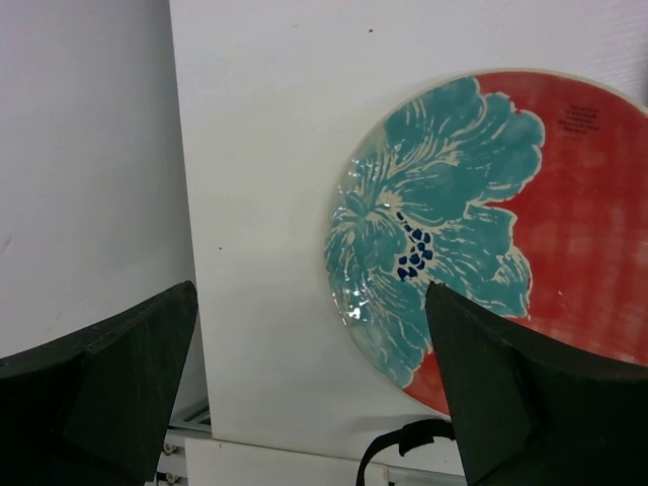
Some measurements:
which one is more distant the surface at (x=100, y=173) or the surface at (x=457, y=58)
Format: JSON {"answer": "surface at (x=100, y=173)"}
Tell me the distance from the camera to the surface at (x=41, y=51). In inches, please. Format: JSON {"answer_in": 12.9}
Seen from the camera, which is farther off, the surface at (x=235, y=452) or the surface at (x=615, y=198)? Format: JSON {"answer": "surface at (x=235, y=452)"}
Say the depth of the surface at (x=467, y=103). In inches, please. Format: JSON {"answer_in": 9.5}
